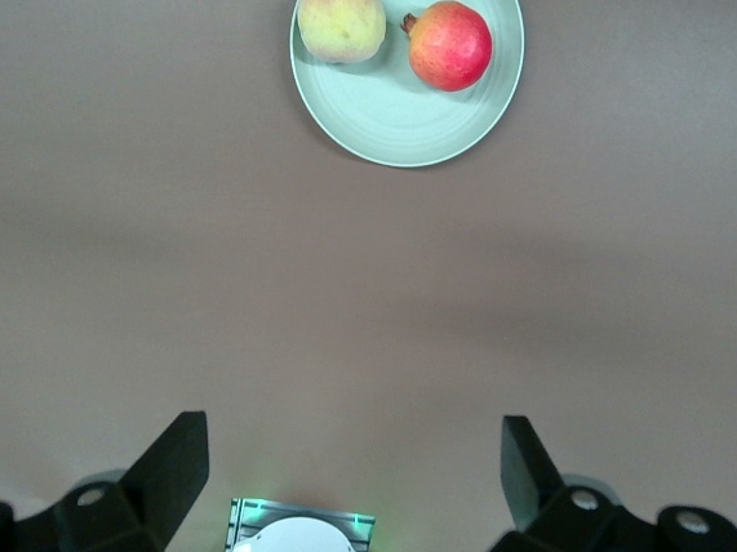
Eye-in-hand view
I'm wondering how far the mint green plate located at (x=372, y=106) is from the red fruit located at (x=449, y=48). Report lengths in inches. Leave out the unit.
4.3
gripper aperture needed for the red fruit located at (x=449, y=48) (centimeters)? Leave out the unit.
7.4
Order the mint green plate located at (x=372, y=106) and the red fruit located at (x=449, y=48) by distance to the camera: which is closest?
red fruit
